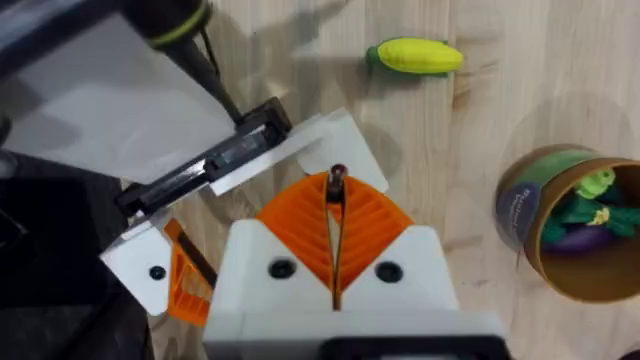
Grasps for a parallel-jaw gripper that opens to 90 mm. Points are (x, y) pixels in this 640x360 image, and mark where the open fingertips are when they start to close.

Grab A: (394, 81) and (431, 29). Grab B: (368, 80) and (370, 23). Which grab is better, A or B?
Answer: A

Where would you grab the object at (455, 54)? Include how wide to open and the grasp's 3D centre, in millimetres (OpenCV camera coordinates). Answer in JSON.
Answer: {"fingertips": [[407, 84], [415, 27]], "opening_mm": 53, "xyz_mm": [86, -116, 359]}

